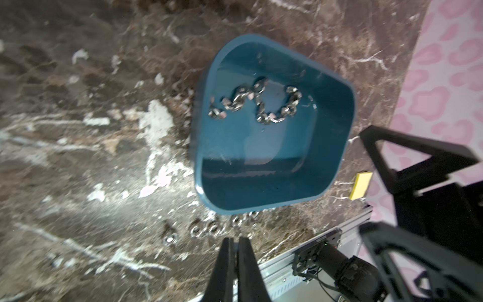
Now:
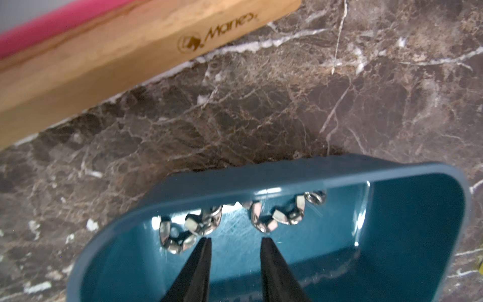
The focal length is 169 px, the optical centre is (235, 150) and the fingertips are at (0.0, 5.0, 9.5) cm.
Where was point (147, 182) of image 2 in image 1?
[205, 61]
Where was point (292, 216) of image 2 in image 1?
[278, 116]
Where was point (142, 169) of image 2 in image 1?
[204, 50]
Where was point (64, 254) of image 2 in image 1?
[130, 97]
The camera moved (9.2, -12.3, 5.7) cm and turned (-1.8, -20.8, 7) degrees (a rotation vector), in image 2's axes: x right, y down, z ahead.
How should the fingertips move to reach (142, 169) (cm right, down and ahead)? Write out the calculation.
Same point in image 1: (204, 50)
Lens distortion: small, but non-square pixels can throw off triangulation
Estimated depth ~ 12.9 cm
Right of the camera ~ -7.1 cm
Down from the camera ~ 1.3 cm
From the fingertips = (right, down, depth) - fingertips = (-7.1, 1.3, 12.9) - (0.0, 5.0, 9.5) = (-7.1, -3.7, 3.4) cm
If I closed now, would that point be between the fingertips? no
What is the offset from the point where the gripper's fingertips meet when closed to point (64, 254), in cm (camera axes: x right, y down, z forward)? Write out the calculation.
Same point in image 1: (130, 97)
Lens distortion: small
Corrected for the turn = (130, 97) rotated by (1.8, 20.8, -7) degrees = (196, 107)
Disparity in y = 107 - 254 = -147 px
Pixels from centre = 107 - 150 = -43 px
Depth = (focal length * move down - pixels from centre * move ahead) / disparity = (169 * (-12.3) - (-43) * 5.7) / (-147) = (-2078.7 - (-245.1)) / (-147) = -1833.6 / (-147) = 12.5 cm
Right of the camera ~ -12.7 cm
Down from the camera ~ 7.2 cm
From the fingertips = (right, down, depth) - fingertips = (-12.7, 7.2, 12.5) - (0.0, 5.0, 9.5) = (-12.7, 2.2, 3.0) cm
If I closed now, would that point be between the fingertips? no
